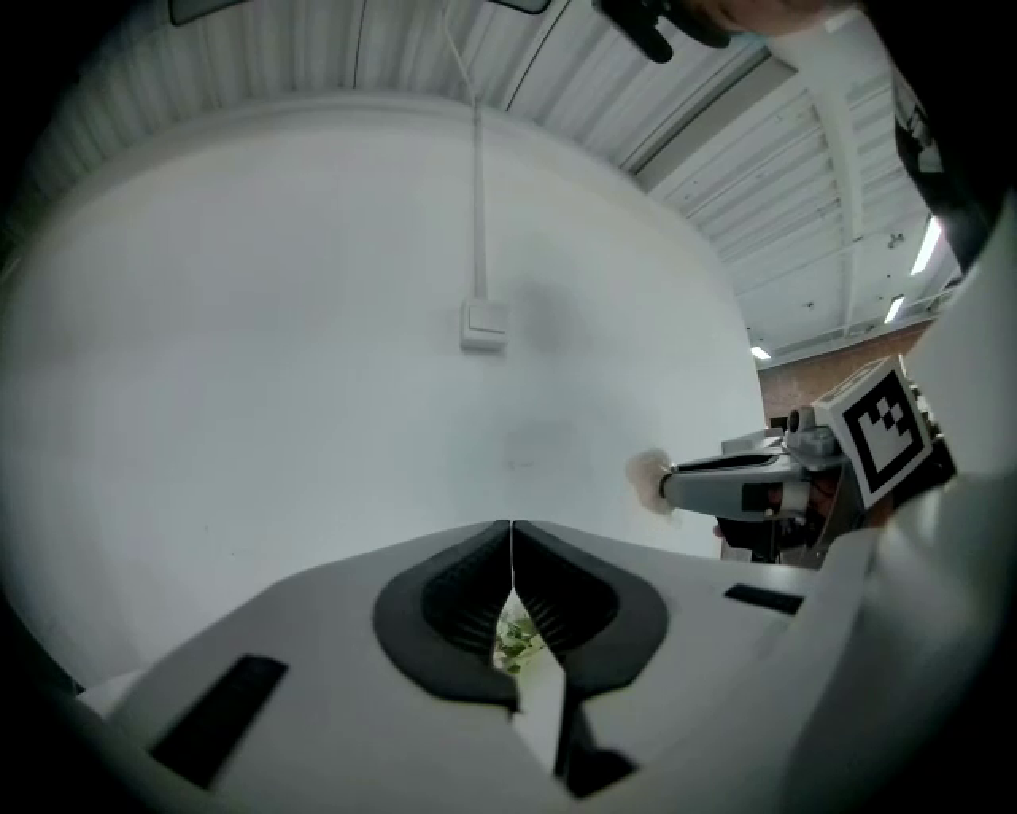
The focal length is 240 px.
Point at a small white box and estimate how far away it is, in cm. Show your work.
Position in the image: (485, 320)
Edge pixels: (461, 325), (507, 325)
Apparent size = 507 − 461 = 46 px
Real size ≈ 8.4 cm
Depth = focal length × real size / apparent size = 240 × 8.4 / 46 = 43.8 cm
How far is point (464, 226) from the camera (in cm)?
48.0
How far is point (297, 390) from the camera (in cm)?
31.5
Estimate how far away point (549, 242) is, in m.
0.573
